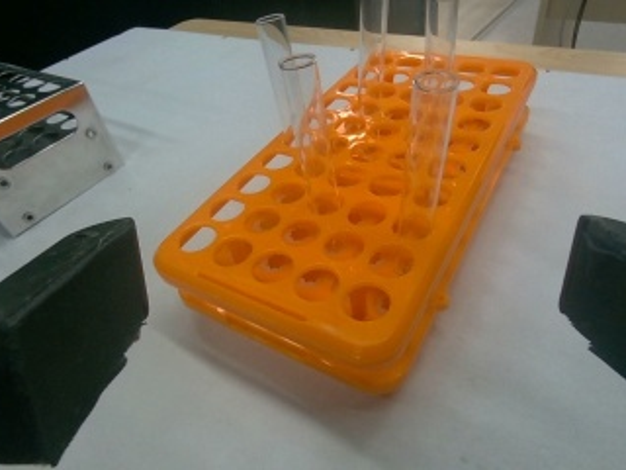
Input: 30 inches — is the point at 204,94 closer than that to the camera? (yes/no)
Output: yes
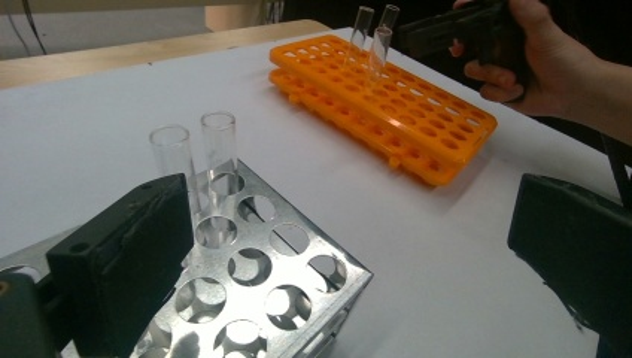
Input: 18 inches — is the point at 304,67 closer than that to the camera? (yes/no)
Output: yes
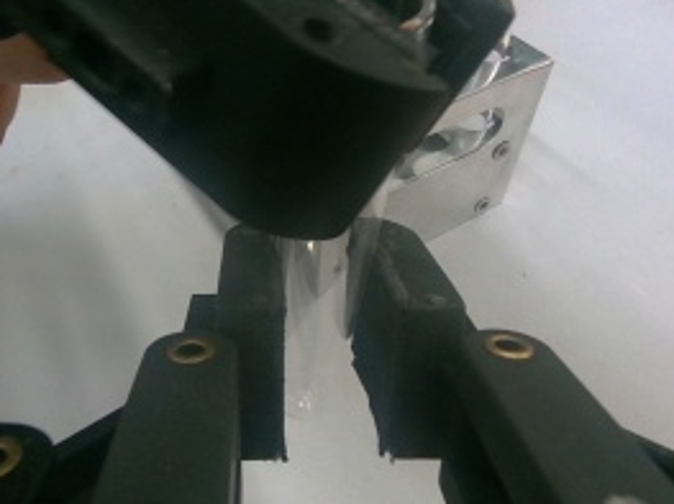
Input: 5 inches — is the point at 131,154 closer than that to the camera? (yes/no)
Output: no
